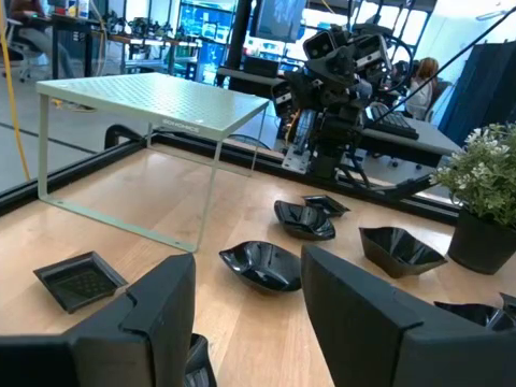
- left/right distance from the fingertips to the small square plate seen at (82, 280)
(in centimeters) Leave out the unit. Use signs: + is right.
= -13.3
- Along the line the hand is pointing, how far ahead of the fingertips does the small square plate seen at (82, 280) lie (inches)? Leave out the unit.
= 7.2
